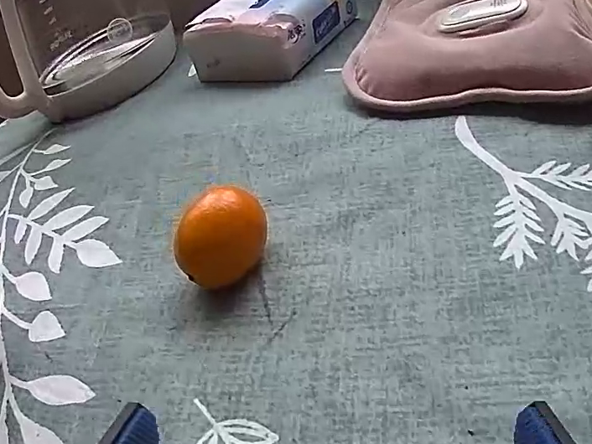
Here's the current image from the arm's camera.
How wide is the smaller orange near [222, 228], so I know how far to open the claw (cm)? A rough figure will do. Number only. 4
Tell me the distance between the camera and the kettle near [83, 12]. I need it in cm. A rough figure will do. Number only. 38
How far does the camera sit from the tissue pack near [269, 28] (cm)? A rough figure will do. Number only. 33
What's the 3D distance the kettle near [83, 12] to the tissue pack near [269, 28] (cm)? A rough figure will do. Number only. 20
